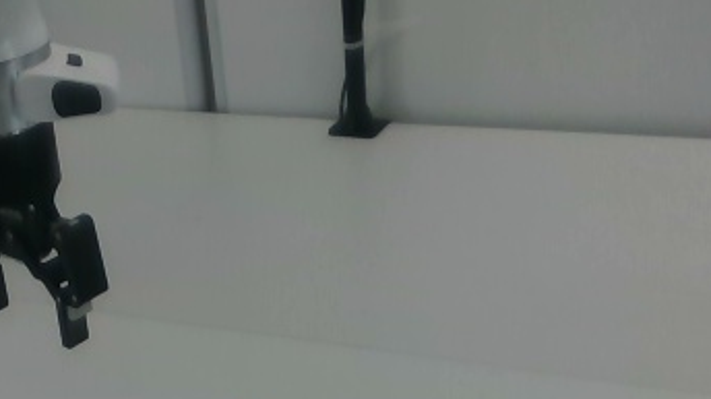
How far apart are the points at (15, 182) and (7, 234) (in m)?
0.048
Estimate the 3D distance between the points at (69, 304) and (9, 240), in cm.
6.2
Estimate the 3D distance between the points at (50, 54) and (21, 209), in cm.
10.9
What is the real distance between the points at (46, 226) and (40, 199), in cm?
1.9
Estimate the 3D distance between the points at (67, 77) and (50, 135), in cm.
5.5
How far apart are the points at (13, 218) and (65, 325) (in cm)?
8.5
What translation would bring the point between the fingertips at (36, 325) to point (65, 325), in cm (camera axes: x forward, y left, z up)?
-4.6, -2.6, -0.2
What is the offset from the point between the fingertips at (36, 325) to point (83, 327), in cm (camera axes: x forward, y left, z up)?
-3.9, -3.9, -0.3
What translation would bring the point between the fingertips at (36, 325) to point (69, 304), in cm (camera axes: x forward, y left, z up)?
-5.7, -3.0, 1.2
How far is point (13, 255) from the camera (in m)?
0.913
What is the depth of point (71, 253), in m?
0.863
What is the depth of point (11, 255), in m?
0.915
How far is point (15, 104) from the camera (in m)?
0.823
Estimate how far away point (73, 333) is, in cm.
91.4
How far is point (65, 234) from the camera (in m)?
0.856
